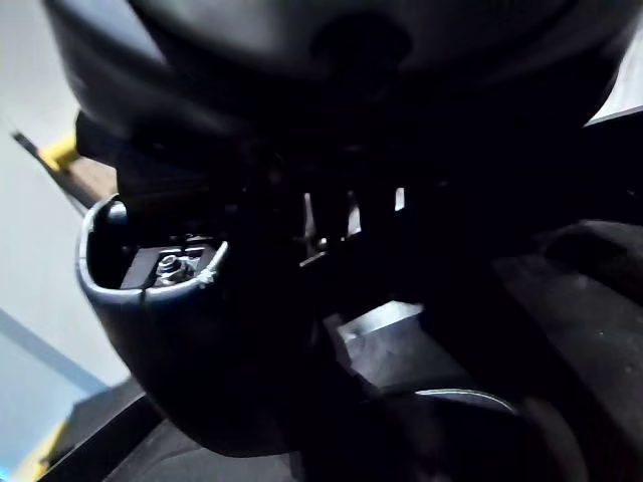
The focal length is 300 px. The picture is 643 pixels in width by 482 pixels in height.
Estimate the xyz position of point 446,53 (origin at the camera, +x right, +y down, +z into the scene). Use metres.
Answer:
(0.019, -0.031, 0.049)

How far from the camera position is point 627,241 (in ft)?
0.380

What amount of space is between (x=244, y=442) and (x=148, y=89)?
0.080 metres

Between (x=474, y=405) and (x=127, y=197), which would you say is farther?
(x=474, y=405)

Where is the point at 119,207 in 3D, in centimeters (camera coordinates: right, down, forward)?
(-4.6, -0.9, 6.7)

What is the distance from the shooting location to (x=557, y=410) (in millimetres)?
86

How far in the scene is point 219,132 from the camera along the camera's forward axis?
56 millimetres

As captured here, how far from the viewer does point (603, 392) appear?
8.5 cm

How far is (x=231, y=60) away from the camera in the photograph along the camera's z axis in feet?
0.157

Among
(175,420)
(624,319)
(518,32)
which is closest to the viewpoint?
(518,32)

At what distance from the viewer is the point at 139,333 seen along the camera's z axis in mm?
55

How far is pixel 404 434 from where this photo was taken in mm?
94

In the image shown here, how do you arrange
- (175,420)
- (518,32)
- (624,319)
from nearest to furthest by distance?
(518,32) < (175,420) < (624,319)

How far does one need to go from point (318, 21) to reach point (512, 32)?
0.030 meters

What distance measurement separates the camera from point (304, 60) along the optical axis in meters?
0.049

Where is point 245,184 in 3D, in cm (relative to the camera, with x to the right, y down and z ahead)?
(-1.7, -1.3, 6.3)

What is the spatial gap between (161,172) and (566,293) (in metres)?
0.135

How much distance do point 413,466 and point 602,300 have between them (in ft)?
0.284

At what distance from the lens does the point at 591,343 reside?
0.096m

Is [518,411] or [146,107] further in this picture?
[518,411]

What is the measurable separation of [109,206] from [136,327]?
0.030m

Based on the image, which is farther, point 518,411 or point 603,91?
point 518,411

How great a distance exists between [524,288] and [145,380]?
127 millimetres
